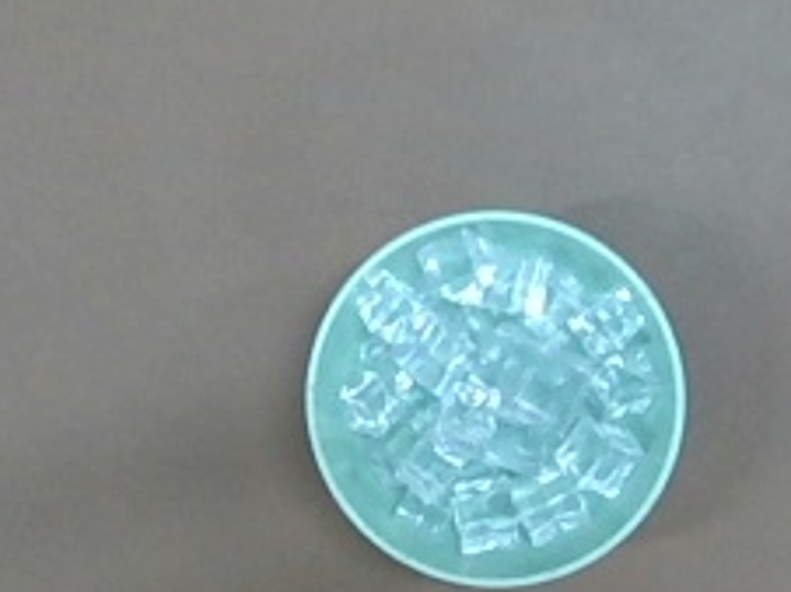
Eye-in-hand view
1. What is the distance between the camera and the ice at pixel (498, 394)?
About 50 centimeters.
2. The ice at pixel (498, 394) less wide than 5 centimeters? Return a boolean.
False
